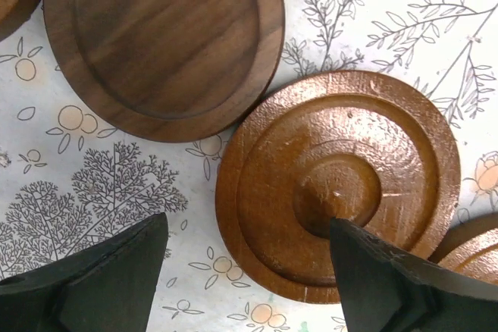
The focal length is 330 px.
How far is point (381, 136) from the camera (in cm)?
14.2
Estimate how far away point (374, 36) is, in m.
0.134
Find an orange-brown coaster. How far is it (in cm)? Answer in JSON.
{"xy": [339, 186], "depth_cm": 14.7}
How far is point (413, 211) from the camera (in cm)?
14.9
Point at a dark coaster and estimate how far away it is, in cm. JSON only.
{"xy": [165, 61], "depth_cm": 12.6}
